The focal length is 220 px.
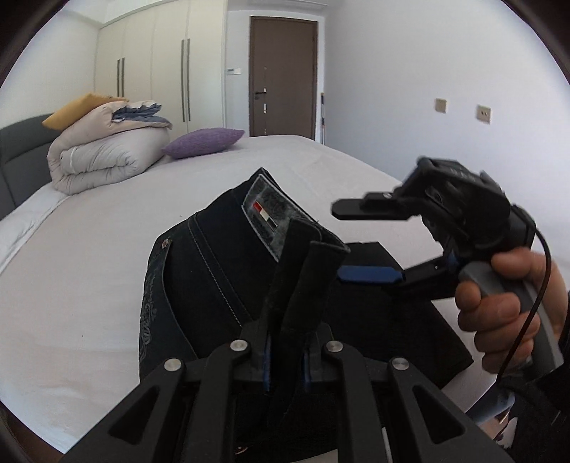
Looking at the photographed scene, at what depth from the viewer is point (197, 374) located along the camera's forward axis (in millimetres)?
64

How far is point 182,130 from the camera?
1.963 metres

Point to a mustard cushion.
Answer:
(77, 109)

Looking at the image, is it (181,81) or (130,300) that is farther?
(181,81)

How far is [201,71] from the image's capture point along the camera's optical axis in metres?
1.640

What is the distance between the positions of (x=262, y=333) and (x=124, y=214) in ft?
1.732

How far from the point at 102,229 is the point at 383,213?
545 millimetres

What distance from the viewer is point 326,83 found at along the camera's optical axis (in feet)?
7.615

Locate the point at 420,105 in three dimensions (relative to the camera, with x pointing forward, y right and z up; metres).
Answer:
(1.073, 0.933, 0.967)

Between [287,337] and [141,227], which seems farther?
[141,227]

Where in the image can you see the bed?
[89,271]

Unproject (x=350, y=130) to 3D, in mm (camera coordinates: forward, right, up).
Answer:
(2094, 711, 1257)

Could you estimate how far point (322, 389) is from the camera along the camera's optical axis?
0.212 feet

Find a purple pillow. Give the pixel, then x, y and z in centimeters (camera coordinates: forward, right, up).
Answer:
(205, 142), at (93.5, -38.3, 50.0)

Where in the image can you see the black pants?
(221, 281)

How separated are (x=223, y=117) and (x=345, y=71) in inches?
57.85

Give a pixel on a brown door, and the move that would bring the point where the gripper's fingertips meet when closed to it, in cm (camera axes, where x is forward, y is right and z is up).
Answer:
(283, 77), offset (215.6, -1.4, 227.1)

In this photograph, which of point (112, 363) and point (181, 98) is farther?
point (181, 98)

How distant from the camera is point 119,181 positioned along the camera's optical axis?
0.751 m

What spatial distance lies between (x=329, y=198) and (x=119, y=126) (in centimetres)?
98.3

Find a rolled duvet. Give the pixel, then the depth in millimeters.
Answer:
[107, 157], 673 millimeters

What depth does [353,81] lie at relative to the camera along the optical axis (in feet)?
5.689

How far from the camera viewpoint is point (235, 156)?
2.723 feet
